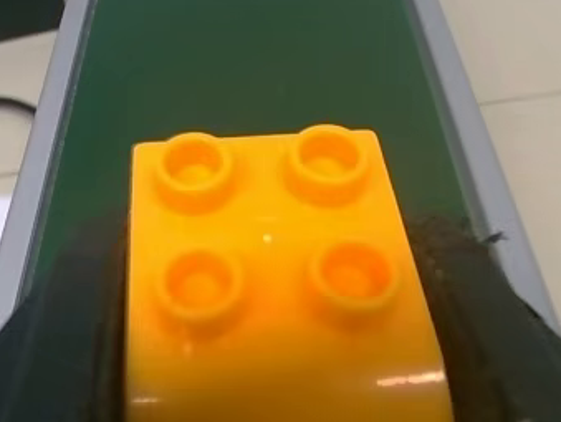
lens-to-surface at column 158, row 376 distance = 0.064 meters
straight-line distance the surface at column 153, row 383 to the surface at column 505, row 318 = 0.035 meters
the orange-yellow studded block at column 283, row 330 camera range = 0.067 meters
